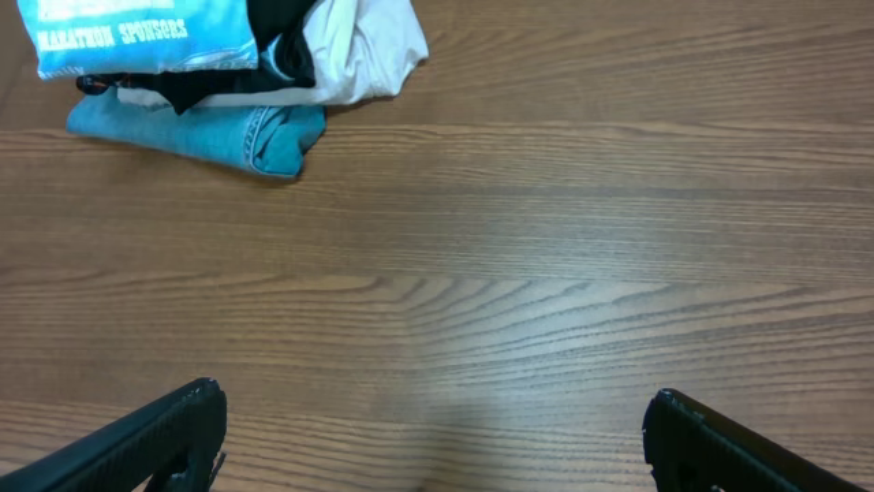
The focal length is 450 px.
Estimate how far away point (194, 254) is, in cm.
41.7
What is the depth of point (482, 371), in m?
0.362
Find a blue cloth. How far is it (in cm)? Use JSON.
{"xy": [256, 138], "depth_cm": 41.0}
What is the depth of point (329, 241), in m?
0.411
